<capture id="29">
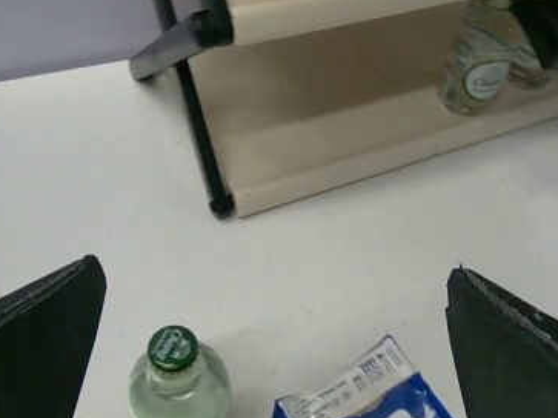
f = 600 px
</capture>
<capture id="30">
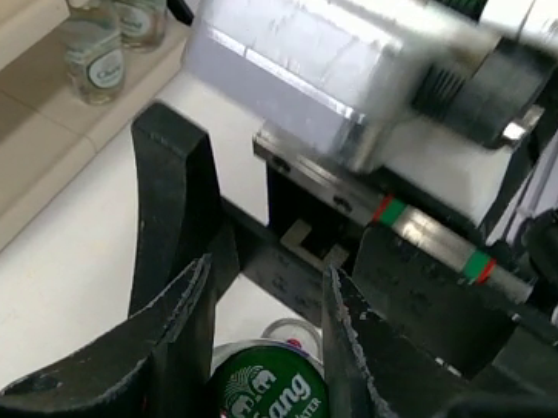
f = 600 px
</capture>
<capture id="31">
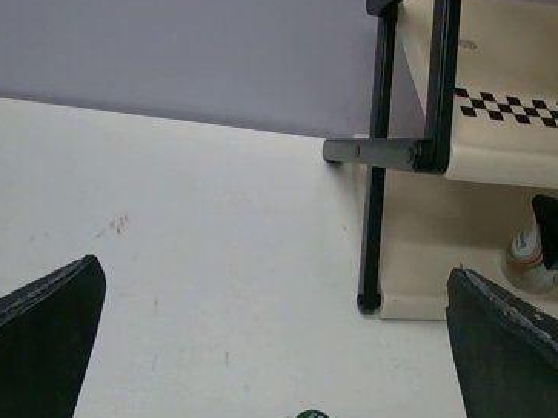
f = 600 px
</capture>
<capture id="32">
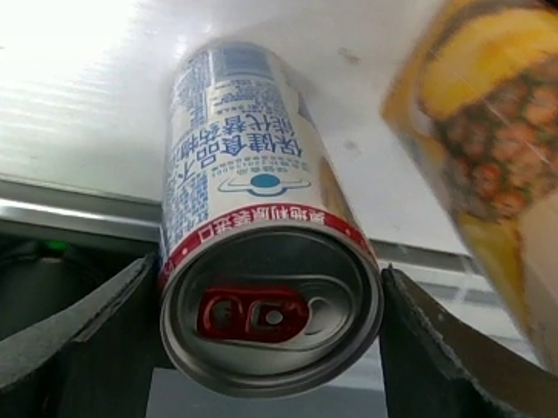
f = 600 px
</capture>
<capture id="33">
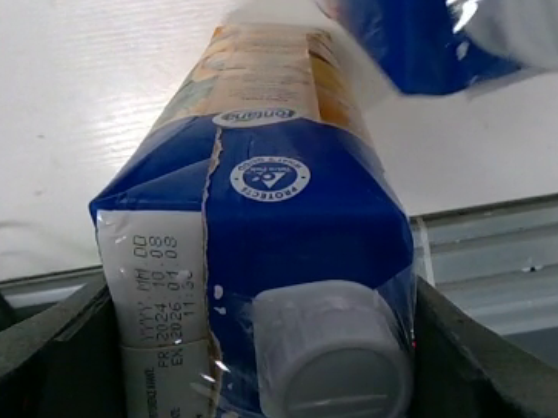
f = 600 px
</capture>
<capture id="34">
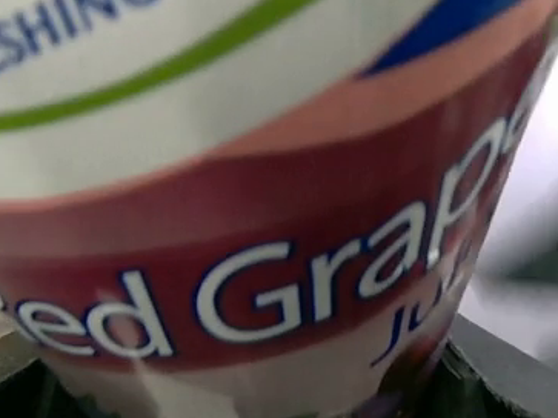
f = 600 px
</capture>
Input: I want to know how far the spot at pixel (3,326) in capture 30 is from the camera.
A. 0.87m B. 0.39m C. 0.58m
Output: C. 0.58m
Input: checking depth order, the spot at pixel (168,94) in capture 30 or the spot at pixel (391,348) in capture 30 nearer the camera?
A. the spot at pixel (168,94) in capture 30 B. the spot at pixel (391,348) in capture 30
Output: B. the spot at pixel (391,348) in capture 30
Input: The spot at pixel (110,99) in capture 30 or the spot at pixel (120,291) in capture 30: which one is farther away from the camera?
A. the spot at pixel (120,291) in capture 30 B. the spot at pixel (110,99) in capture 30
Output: B. the spot at pixel (110,99) in capture 30
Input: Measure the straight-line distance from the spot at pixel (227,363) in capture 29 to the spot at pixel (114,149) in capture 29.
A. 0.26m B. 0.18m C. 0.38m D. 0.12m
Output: A. 0.26m
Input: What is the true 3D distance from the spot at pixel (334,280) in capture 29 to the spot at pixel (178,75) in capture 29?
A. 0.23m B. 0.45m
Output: A. 0.23m
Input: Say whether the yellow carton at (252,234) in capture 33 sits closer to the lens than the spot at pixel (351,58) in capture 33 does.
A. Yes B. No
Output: A. Yes
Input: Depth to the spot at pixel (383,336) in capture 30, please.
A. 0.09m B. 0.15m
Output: A. 0.09m
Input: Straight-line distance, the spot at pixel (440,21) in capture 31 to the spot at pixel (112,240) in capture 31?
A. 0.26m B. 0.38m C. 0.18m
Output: B. 0.38m
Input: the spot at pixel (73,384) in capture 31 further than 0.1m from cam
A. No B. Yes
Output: B. Yes
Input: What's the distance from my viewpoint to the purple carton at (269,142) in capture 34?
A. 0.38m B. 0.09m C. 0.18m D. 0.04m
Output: D. 0.04m
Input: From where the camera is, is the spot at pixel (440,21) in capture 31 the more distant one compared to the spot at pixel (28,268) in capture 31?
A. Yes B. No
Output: B. No
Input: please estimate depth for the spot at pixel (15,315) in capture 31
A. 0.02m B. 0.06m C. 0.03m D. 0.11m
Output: D. 0.11m
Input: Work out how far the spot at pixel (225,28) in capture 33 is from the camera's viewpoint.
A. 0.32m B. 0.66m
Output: A. 0.32m
